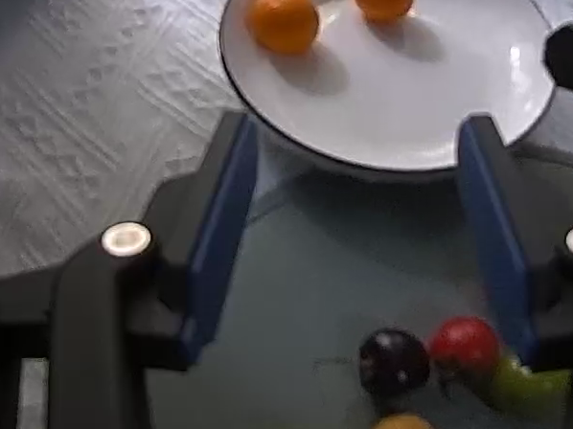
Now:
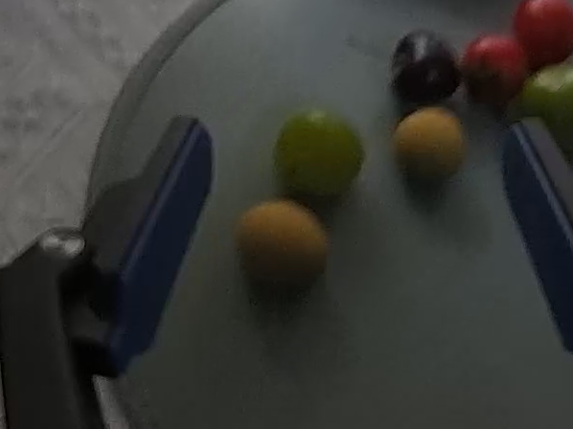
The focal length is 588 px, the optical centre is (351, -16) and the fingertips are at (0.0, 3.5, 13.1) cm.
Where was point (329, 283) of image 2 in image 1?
out of view
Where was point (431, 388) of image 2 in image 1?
out of view
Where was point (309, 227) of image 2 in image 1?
out of view
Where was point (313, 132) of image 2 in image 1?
out of view
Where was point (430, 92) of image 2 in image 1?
[402, 387]
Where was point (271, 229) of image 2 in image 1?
out of view
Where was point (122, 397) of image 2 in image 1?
out of view
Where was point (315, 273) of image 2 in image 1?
out of view
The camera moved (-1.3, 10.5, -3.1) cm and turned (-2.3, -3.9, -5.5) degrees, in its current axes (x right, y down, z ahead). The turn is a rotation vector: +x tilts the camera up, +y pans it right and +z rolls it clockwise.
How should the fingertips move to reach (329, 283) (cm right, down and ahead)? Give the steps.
Match in image 1: out of view, so can't triangulate
Depth: about 16.7 cm
Right of the camera: about -0.7 cm
Down from the camera: about 9.4 cm
From the fingertips = (right, down, depth) - fingertips = (-0.7, 9.4, 16.7) - (0.0, 3.5, 13.1) = (-0.7, 5.9, 3.6) cm
Between the fingers? no
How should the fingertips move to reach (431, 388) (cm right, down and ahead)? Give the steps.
Match in image 1: out of view, so can't triangulate
Depth: about 14.5 cm
Right of the camera: about 2.4 cm
Down from the camera: about 12.2 cm
From the fingertips = (right, down, depth) - fingertips = (2.4, 12.2, 14.5) - (0.0, 3.5, 13.1) = (2.4, 8.7, 1.4) cm
Between the fingers? no
